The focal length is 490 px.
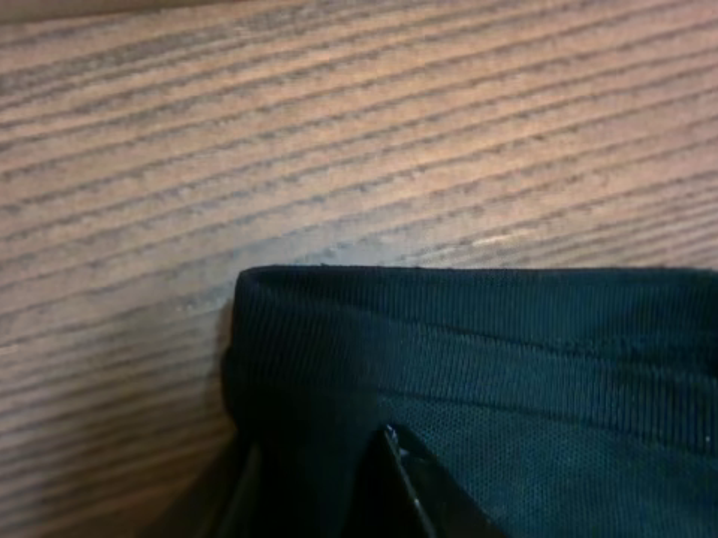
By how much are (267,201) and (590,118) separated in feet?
0.314

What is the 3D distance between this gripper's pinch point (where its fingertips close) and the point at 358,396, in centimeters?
1.4

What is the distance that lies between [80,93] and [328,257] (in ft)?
0.241

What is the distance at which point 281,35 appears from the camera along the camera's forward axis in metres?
0.131

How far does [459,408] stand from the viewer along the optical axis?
4.46 inches

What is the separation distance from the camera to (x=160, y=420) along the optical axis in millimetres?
96

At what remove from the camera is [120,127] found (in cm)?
11.4

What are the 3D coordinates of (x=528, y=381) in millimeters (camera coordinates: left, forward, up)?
(-40, 117, -27)

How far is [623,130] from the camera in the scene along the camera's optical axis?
0.143 metres

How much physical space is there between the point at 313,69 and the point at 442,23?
0.043m

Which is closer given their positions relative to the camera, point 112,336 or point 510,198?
point 112,336

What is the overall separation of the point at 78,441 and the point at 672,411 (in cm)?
13.2

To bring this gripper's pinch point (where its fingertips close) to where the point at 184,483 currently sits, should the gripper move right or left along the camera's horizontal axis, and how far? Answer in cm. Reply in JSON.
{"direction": "left", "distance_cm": 2.8}

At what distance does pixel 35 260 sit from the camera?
3.97 inches

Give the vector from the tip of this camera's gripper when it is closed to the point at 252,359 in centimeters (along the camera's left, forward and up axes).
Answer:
(1.7, 0.9, 1.4)

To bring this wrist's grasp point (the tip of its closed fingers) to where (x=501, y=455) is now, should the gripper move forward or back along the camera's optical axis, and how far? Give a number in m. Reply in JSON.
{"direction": "forward", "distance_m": 0.020}

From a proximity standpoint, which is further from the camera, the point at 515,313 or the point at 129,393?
the point at 515,313

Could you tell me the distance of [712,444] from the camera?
117mm

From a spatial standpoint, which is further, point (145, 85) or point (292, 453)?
point (145, 85)

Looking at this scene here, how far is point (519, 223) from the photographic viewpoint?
0.415ft

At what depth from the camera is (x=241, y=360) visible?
103mm

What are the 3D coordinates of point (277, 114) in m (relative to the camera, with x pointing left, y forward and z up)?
(0.021, 0.123, 0.040)

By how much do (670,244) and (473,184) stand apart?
0.056 meters

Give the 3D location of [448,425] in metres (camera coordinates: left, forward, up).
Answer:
(-0.020, 0.112, -0.036)

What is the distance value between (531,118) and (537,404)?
77 mm
